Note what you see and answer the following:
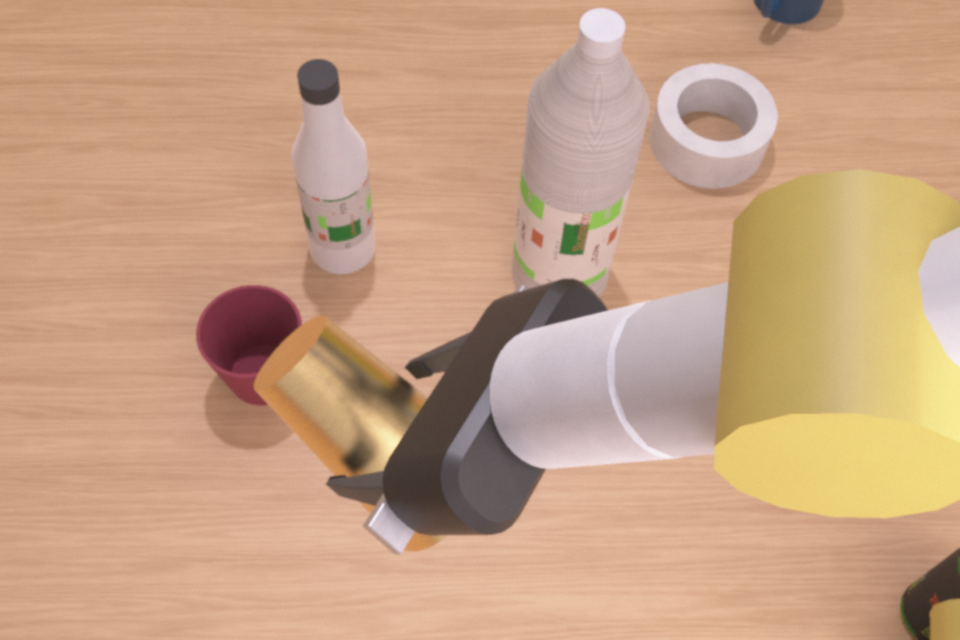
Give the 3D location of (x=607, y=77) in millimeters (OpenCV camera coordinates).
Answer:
(87, -165, 760)

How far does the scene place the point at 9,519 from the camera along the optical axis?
0.885 meters

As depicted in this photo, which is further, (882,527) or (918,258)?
(882,527)

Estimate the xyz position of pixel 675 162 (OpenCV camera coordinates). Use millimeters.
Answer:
(184, -148, 1051)

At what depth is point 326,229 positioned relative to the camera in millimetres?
943

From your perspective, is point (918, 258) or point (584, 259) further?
point (584, 259)

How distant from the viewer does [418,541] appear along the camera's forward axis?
1.765 feet

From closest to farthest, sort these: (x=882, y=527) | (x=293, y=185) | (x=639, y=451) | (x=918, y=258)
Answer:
(x=918, y=258), (x=639, y=451), (x=882, y=527), (x=293, y=185)

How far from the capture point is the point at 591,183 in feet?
2.697

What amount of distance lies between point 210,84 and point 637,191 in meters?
0.434

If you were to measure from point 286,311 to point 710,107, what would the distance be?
0.476 m

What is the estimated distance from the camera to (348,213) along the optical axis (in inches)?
36.47

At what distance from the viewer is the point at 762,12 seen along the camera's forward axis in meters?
1.124

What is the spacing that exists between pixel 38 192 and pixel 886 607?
2.696ft

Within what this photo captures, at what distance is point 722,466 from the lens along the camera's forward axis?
0.321 m

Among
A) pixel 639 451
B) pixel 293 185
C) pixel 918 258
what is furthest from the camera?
pixel 293 185

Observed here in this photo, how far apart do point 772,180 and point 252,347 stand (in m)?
0.513

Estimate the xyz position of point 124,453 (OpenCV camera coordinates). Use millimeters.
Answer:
(-291, 109, 915)

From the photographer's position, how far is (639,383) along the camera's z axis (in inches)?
14.05

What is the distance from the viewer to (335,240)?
3.136ft

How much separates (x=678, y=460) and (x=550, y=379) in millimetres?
560

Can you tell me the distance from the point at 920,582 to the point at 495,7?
0.694 metres
